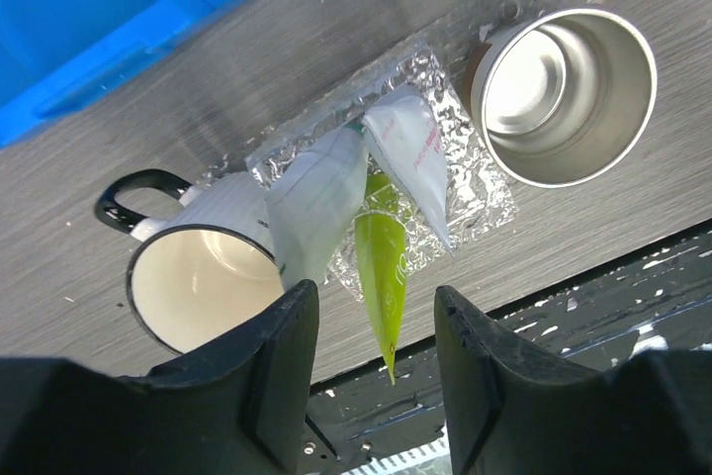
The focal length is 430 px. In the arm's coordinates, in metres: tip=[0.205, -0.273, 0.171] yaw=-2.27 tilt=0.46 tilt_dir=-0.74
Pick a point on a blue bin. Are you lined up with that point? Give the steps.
Blue bin: pixel (53, 51)
Going straight down, the gripper lands at: (374, 240)
Gap right in the picture ≈ -0.194 m
Gap up in the picture ≈ 0.080 m
Picture right, in the arm's axes = (cos(yaw), sin(yaw)) = (cos(-2.27), sin(-2.27)) = (-0.644, -0.765)
Picture up, in the arm's axes = (-sin(yaw), cos(yaw)) = (0.765, -0.644)
Move = gap right × picture right + gap up × picture up = -0.194 × (-0.644, -0.765) + 0.080 × (0.765, -0.644) = (0.186, 0.097) m
New position = tip + move = (0.205, -0.273) + (0.186, 0.097) = (0.391, -0.176) m
Length of the move = √(0.186² + 0.097²) = 0.210 m
Lined up (within 0.02 m)? 0.210 ≥ 0.02, so no
